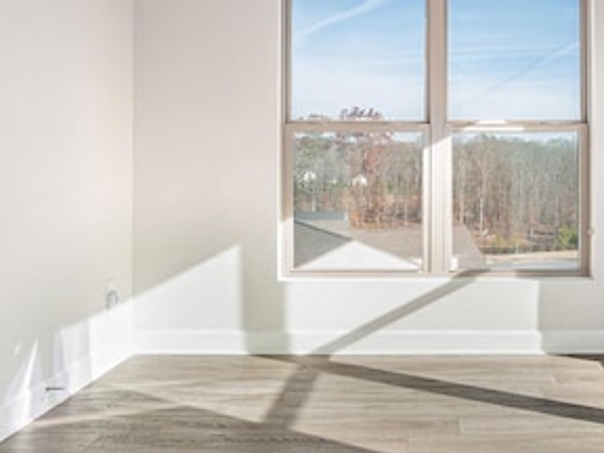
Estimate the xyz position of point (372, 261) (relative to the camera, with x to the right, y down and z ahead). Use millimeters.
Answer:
(424, 201, 4493)

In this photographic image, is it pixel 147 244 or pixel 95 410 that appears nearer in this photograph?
pixel 95 410

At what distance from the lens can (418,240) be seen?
4.44 metres

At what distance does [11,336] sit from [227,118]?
5.50ft

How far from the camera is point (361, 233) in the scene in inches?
177

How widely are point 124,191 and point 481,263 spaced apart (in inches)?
81.4

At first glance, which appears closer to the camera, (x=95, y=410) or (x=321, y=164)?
(x=95, y=410)

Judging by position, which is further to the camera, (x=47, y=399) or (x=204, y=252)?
(x=204, y=252)

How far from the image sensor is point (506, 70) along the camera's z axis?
168 inches

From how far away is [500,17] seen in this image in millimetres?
4245

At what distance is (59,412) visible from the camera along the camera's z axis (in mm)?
3637

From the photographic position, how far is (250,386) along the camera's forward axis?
152 inches

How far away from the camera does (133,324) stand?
4.57 m

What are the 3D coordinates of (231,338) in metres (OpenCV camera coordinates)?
(-0.38, 0.63, 4.51)

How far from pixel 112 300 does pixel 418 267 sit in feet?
5.53

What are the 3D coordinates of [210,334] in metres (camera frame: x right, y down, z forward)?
(-0.50, 0.60, 4.52)

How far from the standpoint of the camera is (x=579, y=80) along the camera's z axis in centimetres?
422

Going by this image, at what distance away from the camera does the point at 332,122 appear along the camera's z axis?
14.6ft

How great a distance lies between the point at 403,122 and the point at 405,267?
854mm

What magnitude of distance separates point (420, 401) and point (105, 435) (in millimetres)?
1341

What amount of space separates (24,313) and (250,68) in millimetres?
1786
